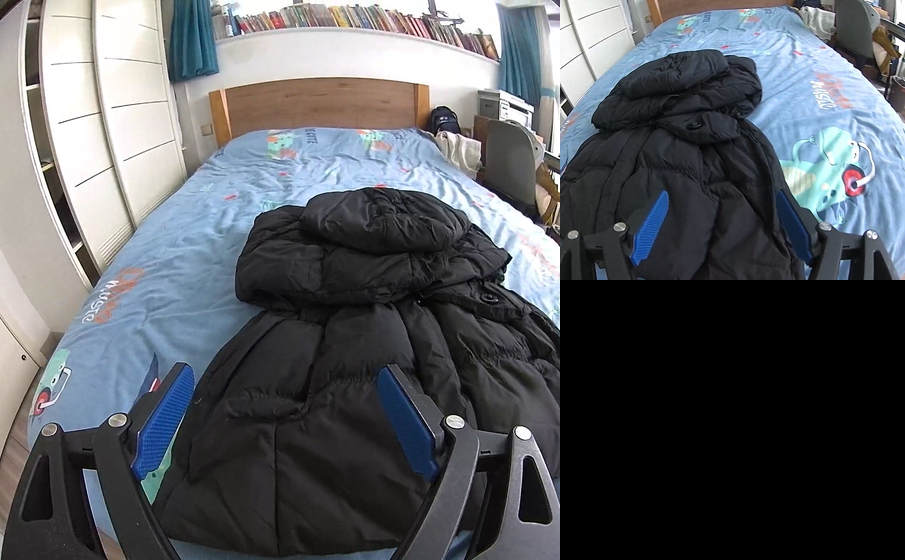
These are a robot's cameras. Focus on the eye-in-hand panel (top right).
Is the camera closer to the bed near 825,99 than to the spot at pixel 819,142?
no

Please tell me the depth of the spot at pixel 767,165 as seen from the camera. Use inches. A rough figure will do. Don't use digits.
eleven inches

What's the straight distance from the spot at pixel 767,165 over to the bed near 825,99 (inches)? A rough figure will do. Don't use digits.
twelve inches

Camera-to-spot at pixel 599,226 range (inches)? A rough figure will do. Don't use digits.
eight inches

